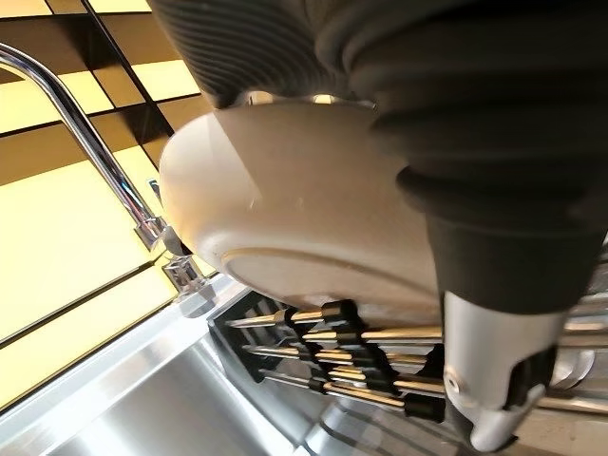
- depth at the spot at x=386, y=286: 4.5 inches
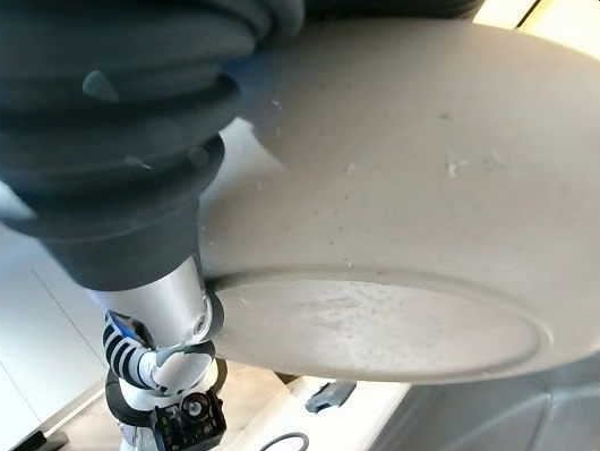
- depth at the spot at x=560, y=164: 4.0 inches
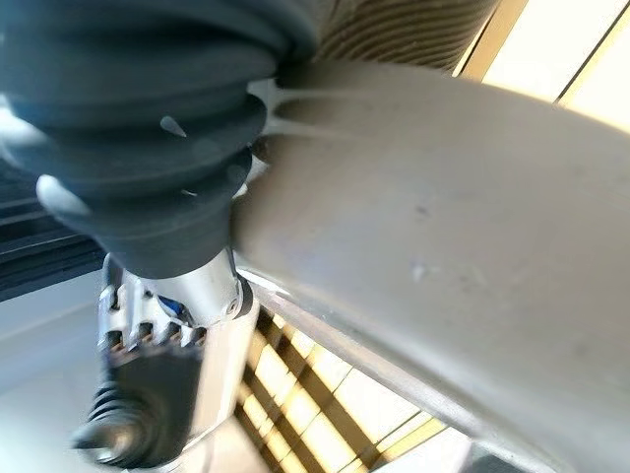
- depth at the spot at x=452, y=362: 4.0 inches
